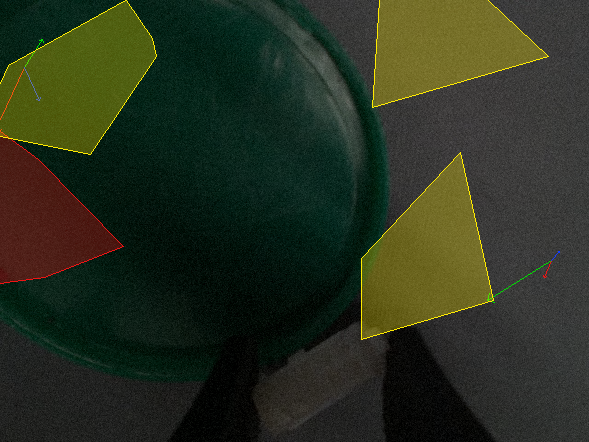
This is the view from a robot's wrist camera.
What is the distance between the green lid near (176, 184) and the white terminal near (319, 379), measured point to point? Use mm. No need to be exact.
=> I get 46 mm.
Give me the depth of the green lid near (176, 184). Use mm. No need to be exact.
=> It's 106 mm away.
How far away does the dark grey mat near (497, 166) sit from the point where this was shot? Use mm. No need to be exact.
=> Estimated at 110 mm.
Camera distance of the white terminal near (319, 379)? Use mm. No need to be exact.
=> Looks like 105 mm.
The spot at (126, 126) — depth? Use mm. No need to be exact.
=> About 101 mm from the camera.
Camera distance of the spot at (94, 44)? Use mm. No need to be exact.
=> Roughly 96 mm.
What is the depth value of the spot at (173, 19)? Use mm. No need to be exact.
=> 96 mm from the camera.
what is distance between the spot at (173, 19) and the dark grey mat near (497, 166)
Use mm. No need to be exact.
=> It comes to 66 mm.
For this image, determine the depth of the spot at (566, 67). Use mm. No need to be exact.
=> Depth: 103 mm.
